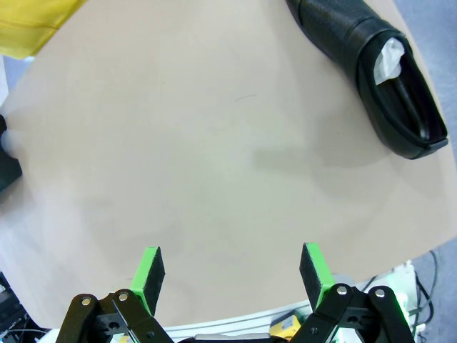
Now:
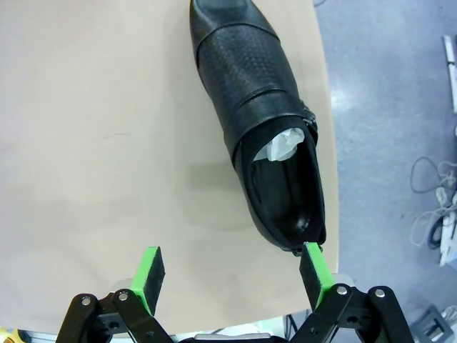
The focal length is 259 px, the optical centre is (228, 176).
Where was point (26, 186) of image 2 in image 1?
[159, 166]
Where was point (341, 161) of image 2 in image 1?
hidden
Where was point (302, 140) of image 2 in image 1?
[403, 52]
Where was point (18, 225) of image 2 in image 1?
[151, 208]
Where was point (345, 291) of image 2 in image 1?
on the gripper
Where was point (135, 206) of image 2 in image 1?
[272, 159]
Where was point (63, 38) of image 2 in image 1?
[173, 31]
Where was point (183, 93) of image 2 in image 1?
[294, 51]
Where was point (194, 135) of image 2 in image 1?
[313, 83]
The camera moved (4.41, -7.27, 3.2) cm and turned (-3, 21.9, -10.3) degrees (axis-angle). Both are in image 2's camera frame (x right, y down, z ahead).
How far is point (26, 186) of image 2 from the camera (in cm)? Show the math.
Same point in image 1: (159, 166)
Lens distortion: too large to triangulate
Depth ~ 26.3 cm
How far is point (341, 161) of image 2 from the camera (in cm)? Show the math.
Same point in image 1: hidden, so can't triangulate
Depth ~ 124.7 cm
